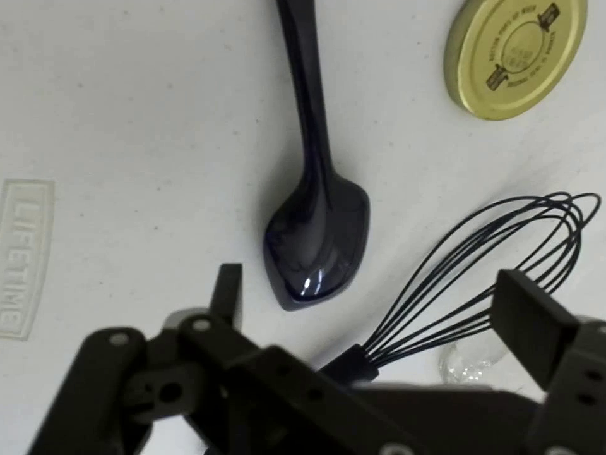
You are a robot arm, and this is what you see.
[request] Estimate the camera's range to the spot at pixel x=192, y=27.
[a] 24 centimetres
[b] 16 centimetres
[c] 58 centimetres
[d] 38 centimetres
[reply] [b]
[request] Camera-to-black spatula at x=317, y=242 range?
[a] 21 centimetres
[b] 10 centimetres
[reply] [a]
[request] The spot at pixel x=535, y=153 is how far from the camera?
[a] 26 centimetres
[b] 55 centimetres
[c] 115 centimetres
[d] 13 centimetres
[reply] [a]
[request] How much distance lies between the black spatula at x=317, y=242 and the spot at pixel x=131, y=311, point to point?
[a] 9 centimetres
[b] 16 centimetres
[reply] [a]
